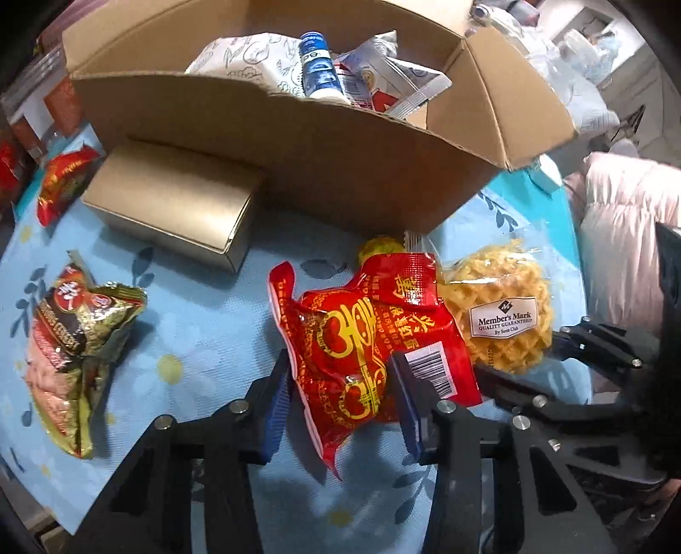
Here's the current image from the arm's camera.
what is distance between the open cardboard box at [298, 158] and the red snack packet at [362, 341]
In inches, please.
They're about 3.1 inches apart.
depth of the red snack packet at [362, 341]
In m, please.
Close to 0.099 meters.
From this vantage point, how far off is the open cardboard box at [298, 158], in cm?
Looks like 9.6 centimeters.
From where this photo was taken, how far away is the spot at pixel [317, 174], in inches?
About 4.1 inches.
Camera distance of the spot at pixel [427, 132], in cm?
Looks like 6.9 centimeters.
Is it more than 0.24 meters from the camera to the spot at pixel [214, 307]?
no
